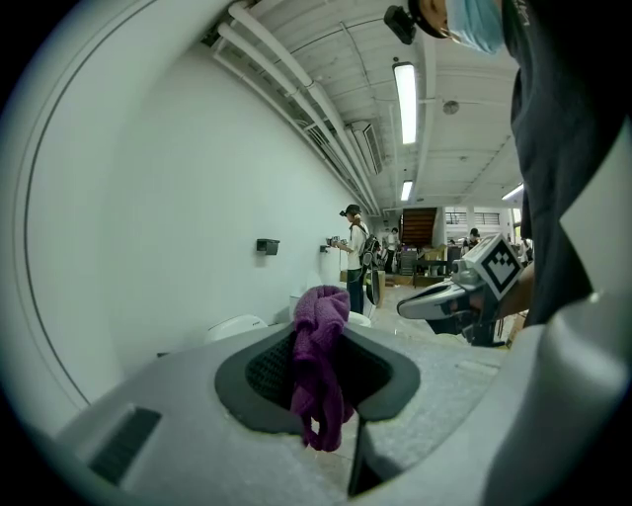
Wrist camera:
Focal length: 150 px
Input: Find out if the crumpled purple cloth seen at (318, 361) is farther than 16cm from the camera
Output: No
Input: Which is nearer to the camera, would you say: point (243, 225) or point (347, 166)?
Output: Point (243, 225)
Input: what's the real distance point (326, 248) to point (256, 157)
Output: About 155.1cm
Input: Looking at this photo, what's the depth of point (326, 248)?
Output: About 228.4cm
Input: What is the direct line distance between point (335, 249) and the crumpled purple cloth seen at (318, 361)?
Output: About 259.1cm
